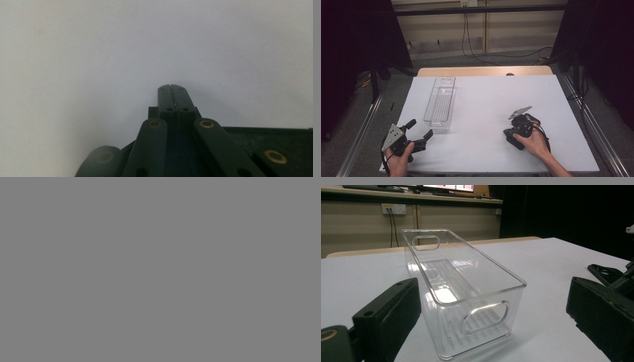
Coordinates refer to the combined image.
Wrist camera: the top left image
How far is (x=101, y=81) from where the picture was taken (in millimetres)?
131

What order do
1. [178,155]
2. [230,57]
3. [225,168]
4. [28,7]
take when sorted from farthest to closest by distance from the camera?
[28,7]
[230,57]
[178,155]
[225,168]

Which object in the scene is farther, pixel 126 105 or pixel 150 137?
pixel 126 105

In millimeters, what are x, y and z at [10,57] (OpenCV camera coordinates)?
(-141, -29, 154)

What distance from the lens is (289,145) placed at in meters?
0.08

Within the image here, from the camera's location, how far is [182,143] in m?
0.07

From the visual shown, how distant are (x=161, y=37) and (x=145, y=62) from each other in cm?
2.5

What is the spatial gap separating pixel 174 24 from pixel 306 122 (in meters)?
0.11

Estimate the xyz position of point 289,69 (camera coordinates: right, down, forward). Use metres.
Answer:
(0.091, -0.013, 0.109)

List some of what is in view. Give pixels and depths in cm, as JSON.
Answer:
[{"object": "bare white table", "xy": [91, 55], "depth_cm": 14.0}]

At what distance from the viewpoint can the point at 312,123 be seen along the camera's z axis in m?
0.10

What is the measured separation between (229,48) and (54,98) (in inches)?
5.74

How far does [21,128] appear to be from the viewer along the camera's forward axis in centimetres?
13.1

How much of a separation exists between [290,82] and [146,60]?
10.2 cm

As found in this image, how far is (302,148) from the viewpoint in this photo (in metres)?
0.08

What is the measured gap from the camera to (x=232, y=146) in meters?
0.06

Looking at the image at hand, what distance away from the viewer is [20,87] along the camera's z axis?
143 millimetres

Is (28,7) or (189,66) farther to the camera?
(28,7)
